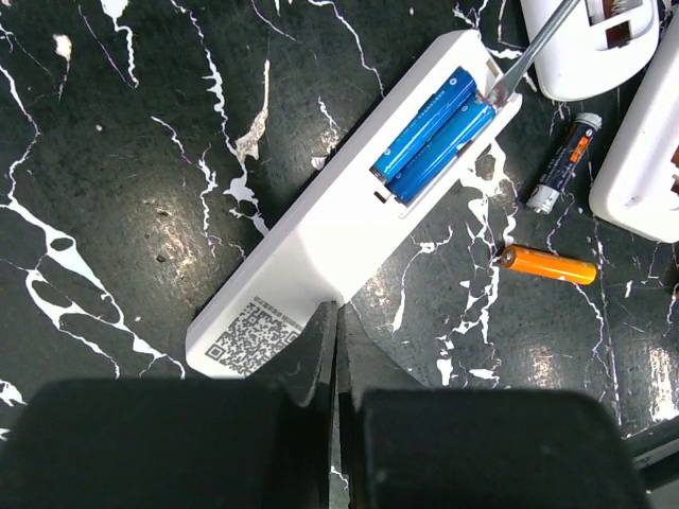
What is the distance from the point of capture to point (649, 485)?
0.24m

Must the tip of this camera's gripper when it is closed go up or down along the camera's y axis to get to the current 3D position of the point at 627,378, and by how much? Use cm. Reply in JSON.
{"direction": "down", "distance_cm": 4.4}

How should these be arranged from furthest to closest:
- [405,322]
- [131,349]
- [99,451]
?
[405,322]
[131,349]
[99,451]

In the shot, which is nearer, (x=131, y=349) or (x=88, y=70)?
(x=88, y=70)

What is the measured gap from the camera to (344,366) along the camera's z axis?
8.7cm

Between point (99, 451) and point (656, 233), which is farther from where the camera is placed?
point (656, 233)

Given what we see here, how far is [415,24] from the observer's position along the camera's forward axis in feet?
0.49

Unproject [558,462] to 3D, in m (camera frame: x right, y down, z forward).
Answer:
(0.016, 0.015, 0.030)

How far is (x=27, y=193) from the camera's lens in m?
0.14

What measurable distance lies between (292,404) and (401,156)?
0.374ft

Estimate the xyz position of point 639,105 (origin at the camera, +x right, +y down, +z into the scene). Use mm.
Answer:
(120, -62, 165)

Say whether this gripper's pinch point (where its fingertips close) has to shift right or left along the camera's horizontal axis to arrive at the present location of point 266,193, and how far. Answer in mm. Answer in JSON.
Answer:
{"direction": "left", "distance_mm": 26}

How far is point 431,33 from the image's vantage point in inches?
5.99

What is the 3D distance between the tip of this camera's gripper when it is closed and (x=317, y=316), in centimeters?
2.5

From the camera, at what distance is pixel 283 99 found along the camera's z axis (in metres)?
0.15

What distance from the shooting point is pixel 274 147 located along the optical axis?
152mm

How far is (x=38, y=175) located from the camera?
14.0cm

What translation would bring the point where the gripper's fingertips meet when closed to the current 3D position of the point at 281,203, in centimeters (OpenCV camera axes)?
(-2.1, -4.0, 0.9)

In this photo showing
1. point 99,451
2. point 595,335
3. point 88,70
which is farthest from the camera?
point 595,335

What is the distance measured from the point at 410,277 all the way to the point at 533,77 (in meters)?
0.09

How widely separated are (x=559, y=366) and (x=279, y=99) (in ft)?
0.59

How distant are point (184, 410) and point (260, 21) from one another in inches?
5.66

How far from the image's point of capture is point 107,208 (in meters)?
0.15

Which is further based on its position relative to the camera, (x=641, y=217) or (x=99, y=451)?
(x=641, y=217)

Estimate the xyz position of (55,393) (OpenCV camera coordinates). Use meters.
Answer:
(-0.023, 0.011, 0.033)

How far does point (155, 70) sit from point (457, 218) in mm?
126

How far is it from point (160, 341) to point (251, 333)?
0.04 m
